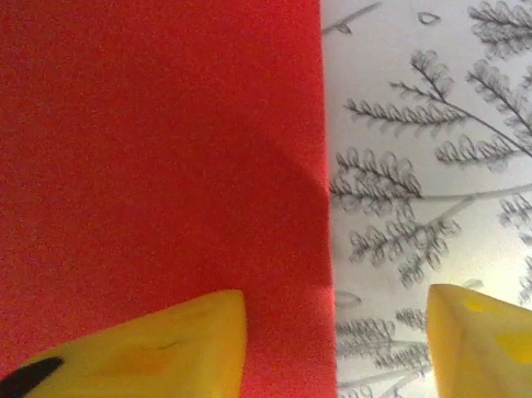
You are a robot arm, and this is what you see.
Aligning the claw with the narrow bright-red matte paper rectangle @ [138, 106] in the tool frame takes 4.1 centimeters to the left and 4.2 centimeters up.
The axial distance from the jaws to the narrow bright-red matte paper rectangle @ [138, 106] is 1.4 centimeters.
